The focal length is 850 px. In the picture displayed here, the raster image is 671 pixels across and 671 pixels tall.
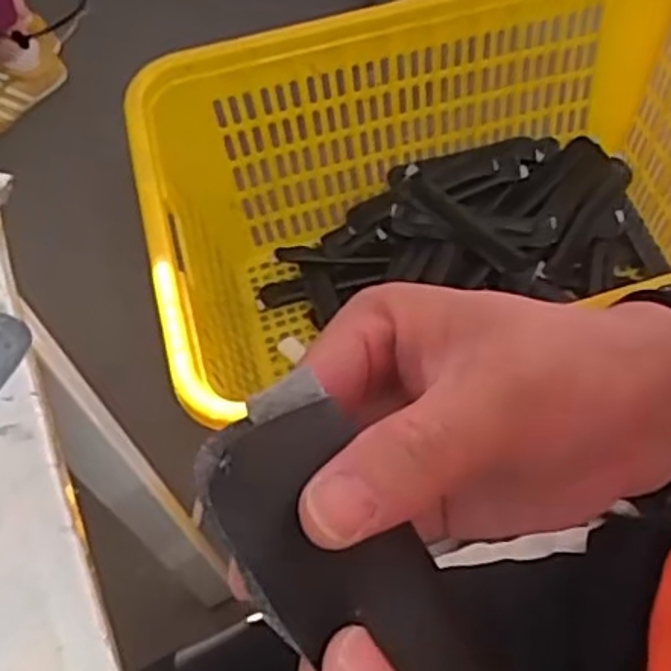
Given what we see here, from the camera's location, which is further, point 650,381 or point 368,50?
point 368,50

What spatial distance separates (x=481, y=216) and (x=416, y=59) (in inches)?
10.10

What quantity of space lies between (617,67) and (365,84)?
402mm

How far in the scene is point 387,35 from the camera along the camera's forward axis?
108.8cm

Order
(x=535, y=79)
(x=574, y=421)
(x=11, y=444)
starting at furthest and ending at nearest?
(x=535, y=79) → (x=11, y=444) → (x=574, y=421)

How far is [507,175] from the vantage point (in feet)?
4.151

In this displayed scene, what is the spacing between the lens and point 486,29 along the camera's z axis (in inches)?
44.34

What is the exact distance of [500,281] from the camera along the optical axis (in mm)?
1271

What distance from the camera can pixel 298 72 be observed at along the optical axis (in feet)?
3.602

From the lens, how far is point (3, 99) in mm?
1608

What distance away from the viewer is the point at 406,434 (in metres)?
0.202

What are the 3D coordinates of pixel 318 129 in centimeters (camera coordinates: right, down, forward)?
(-2.2, -30.1, 120.0)

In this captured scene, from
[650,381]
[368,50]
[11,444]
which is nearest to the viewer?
[650,381]

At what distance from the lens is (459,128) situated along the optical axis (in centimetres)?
127.7

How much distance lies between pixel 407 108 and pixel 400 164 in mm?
103

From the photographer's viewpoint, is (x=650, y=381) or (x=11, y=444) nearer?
(x=650, y=381)

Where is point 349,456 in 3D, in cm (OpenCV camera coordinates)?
(0.4, 2.7, 20.1)

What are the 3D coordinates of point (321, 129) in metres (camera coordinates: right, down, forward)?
(-0.018, -0.302, 1.204)

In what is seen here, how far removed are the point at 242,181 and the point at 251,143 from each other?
0.068 metres

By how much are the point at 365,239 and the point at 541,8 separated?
0.424 meters

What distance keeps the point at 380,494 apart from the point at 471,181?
111.2 centimetres

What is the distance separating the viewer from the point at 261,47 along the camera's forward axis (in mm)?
1061
